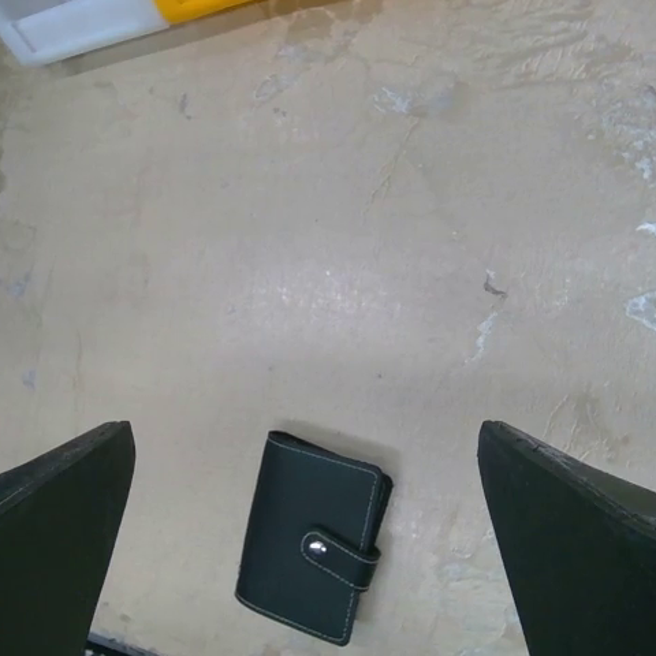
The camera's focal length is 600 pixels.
The black card holder at column 309, row 563: how wide? In cm, please. Digits only.
7.9
